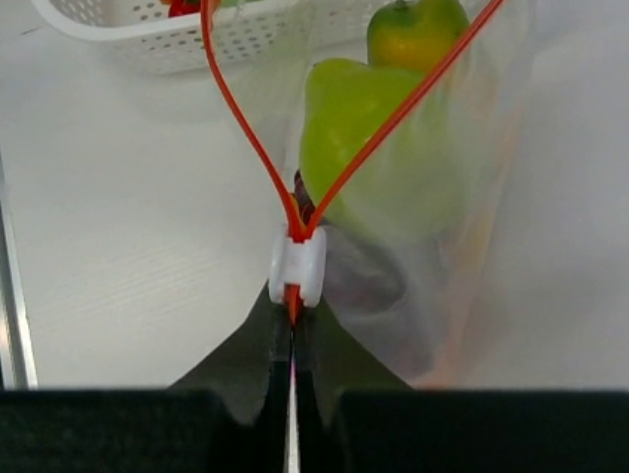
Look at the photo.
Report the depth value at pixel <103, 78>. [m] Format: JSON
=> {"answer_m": 0.452}
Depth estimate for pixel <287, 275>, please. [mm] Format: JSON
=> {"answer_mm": 119}
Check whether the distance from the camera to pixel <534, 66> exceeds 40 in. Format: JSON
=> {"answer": false}
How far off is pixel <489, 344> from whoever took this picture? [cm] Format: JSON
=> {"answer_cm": 36.2}
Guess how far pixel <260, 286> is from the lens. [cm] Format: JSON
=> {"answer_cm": 39.0}
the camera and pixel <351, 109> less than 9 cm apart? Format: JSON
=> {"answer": false}
